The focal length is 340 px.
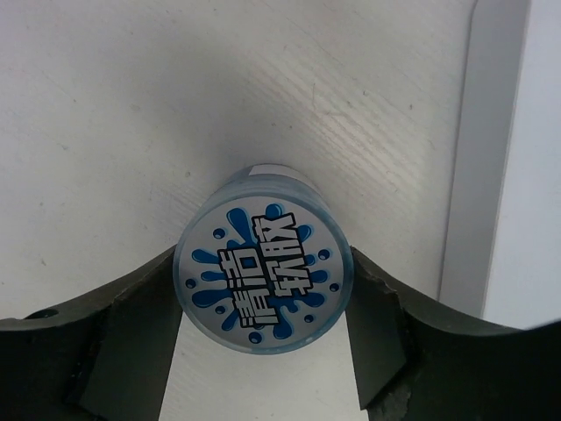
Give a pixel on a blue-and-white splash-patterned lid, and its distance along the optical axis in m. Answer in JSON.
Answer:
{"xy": [263, 274], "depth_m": 0.121}

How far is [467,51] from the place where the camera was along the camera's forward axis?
166mm

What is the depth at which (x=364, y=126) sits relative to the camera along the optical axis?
0.175m

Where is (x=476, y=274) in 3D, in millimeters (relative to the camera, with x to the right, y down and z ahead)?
(92, 27, 159)

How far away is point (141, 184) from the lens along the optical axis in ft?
0.597

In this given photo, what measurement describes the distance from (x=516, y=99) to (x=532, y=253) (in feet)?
0.337

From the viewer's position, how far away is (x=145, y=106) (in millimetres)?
171

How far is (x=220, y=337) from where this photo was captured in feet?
0.415

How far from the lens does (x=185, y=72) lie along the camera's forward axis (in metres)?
0.167

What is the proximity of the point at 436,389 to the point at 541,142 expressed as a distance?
6.68 inches

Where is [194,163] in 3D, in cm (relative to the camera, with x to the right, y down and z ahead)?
(-4.5, -2.7, 17.9)

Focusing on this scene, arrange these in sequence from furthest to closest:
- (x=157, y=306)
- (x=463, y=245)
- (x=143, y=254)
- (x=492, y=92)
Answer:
(x=143, y=254), (x=463, y=245), (x=492, y=92), (x=157, y=306)

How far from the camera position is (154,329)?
10.5cm

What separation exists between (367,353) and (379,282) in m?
0.022

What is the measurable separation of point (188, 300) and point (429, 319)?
0.083m

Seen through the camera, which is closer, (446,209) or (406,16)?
(406,16)

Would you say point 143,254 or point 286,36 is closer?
point 286,36

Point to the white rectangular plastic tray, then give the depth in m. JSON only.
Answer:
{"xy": [495, 158], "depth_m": 0.144}

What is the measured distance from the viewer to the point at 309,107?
17.2 cm
